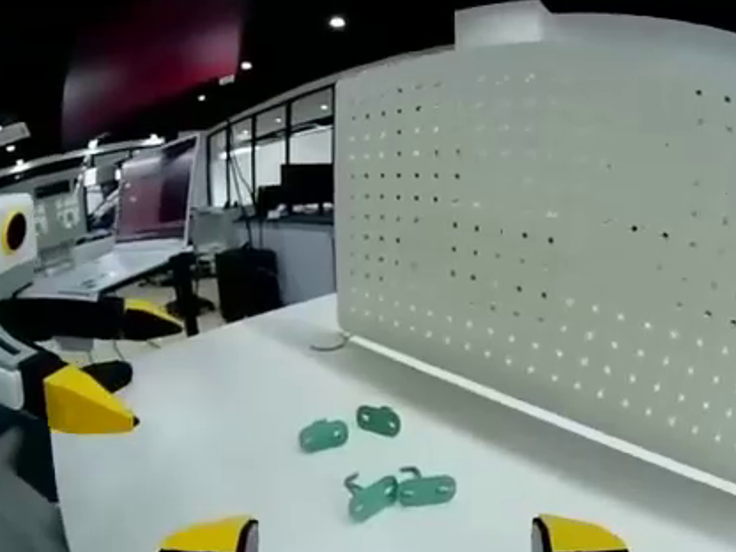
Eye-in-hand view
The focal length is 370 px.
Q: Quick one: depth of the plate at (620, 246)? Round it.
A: That's 10 inches.
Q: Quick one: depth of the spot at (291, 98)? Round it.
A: That's 190 inches.
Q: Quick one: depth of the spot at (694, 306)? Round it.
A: That's 8 inches.
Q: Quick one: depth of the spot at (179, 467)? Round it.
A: That's 10 inches.
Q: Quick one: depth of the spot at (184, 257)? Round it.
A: That's 27 inches.
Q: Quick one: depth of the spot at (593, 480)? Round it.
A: That's 9 inches.
